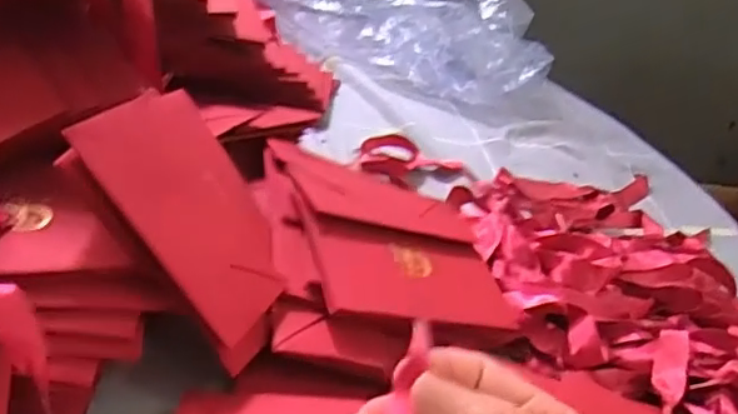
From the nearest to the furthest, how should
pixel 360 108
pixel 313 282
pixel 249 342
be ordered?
pixel 249 342 < pixel 313 282 < pixel 360 108

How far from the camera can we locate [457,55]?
0.884 meters

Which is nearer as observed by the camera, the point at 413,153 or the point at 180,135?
the point at 180,135

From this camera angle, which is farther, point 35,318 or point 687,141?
point 687,141

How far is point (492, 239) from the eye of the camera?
590 millimetres

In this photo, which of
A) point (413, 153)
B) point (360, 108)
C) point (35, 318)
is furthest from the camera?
point (360, 108)

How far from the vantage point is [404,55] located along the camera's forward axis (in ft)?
2.995

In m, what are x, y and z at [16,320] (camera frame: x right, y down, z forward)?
(-0.170, 0.055, 0.351)

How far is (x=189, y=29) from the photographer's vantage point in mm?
642

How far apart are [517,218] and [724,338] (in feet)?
0.658

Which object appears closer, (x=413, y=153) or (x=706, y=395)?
(x=706, y=395)

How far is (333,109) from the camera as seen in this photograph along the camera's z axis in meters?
0.814

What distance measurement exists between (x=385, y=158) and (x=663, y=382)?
13.02 inches

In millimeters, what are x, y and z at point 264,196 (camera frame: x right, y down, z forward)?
(-77, -7, 541)

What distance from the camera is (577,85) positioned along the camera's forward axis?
56.84 inches

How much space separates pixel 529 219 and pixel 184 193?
13.69 inches

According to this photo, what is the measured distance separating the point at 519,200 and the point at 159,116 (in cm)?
37.0

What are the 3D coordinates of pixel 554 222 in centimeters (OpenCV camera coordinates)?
(16.5, 1.3, 66.0)

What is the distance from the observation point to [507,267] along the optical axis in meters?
0.554

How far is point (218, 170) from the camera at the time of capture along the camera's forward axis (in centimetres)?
47.4

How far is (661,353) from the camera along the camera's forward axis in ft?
1.622

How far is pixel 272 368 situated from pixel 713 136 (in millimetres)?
1570

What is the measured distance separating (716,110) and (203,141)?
153.8cm
